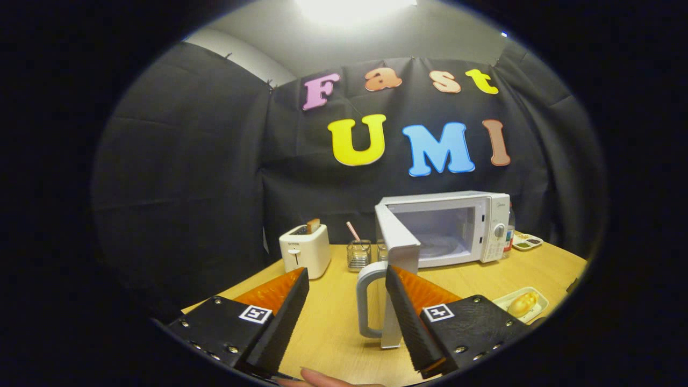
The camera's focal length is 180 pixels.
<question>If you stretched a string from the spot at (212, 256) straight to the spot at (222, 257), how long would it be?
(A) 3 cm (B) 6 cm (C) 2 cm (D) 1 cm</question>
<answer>(B)</answer>
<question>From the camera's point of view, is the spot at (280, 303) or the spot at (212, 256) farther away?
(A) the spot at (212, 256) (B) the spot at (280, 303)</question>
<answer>(A)</answer>
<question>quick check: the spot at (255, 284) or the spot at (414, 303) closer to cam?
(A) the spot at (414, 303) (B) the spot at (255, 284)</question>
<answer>(A)</answer>
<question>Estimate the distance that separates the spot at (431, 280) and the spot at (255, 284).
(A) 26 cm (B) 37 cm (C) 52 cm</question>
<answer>(C)</answer>
